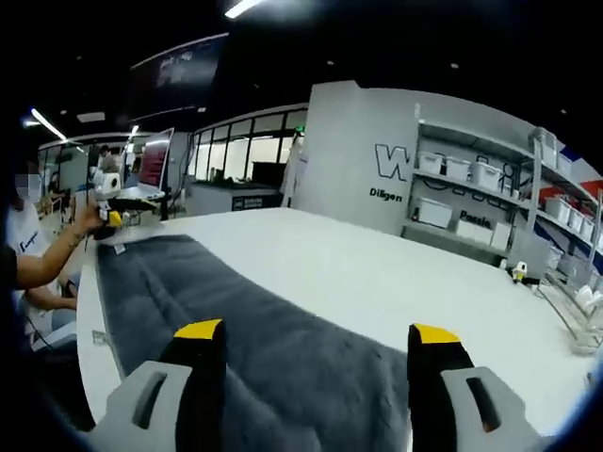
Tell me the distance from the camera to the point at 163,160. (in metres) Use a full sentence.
The point at 163,160 has a depth from the camera of 0.53 meters.
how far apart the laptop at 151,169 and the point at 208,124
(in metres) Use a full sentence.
The point at 208,124 lies at a distance from the laptop at 151,169 of about 6.02 meters.
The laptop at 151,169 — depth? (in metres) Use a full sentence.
The range from the camera to the laptop at 151,169 is 0.58 meters.
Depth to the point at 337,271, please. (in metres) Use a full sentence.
The depth of the point at 337,271 is 0.50 meters.
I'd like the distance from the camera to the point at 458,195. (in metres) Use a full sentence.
The estimated depth of the point at 458,195 from the camera is 2.00 meters.
